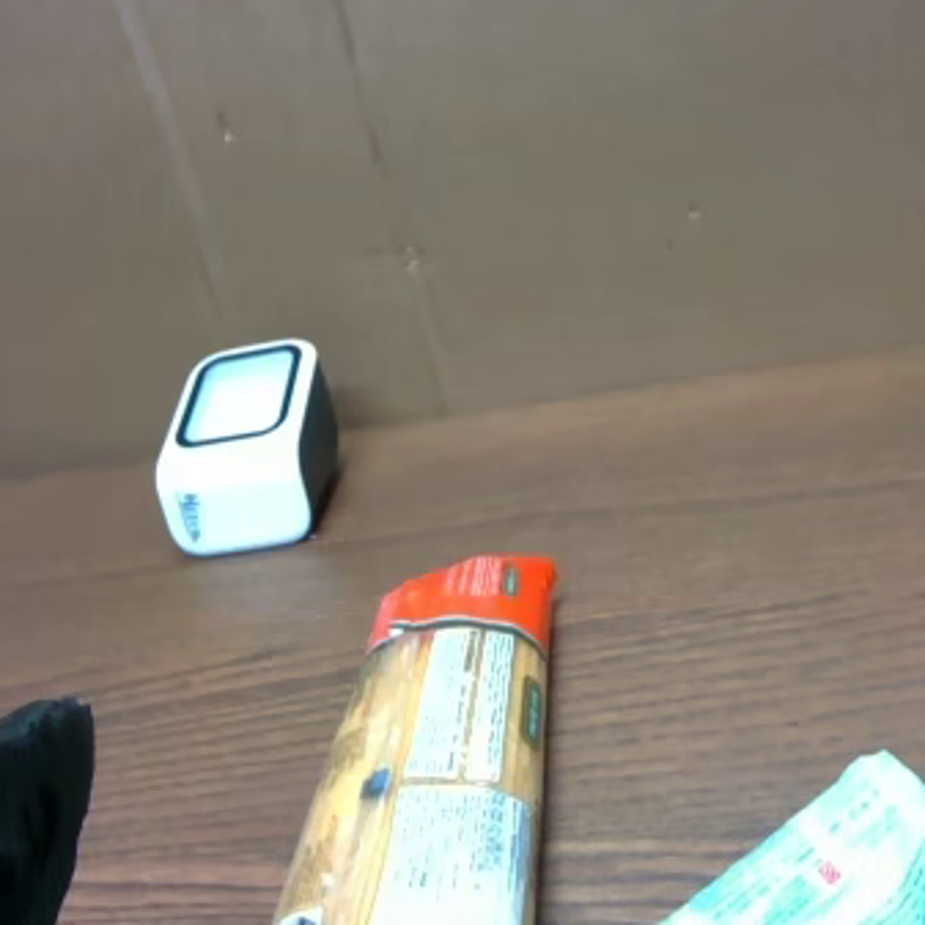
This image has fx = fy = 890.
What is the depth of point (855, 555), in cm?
40.8
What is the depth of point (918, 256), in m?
0.565
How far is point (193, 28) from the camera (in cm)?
56.3
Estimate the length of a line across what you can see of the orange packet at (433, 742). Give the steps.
Physical size: about 7.9 cm
Edges: (334, 737), (545, 748)
Size in the image = sqrt((545 - 334)^2 + (748 - 737)^2) = 211 px
